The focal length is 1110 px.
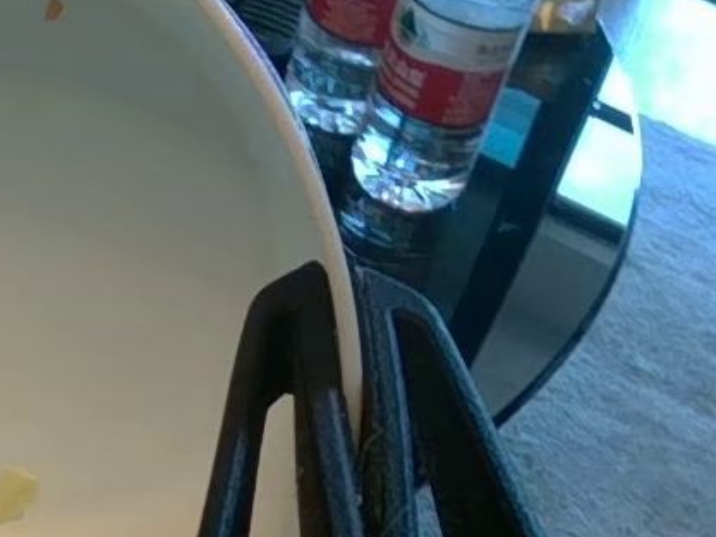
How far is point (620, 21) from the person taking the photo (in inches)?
71.14

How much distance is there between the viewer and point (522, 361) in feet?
1.78

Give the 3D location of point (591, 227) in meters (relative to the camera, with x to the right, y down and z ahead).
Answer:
(0.126, -0.021, 0.631)

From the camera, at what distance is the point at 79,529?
0.562ft

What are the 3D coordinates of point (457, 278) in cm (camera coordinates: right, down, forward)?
(4.9, 0.7, 58.1)

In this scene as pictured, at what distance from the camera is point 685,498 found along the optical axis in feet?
3.65

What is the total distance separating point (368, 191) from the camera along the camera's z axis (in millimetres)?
614

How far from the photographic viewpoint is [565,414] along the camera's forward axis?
3.802 ft

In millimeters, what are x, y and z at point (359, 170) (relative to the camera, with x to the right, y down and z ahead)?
(-2, -52, 616)

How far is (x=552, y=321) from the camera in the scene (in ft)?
1.86

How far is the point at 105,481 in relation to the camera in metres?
0.17

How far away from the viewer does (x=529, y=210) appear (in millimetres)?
634
